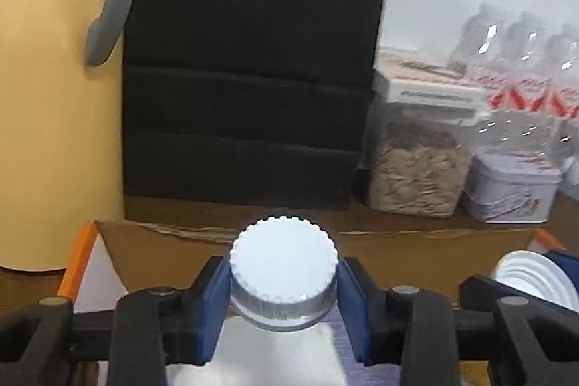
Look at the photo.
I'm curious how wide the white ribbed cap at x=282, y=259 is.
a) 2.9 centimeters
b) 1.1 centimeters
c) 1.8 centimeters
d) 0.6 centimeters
a
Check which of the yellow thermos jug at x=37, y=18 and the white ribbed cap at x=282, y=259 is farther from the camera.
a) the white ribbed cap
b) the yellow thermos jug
b
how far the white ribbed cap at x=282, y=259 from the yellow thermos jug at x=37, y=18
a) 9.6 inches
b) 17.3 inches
a
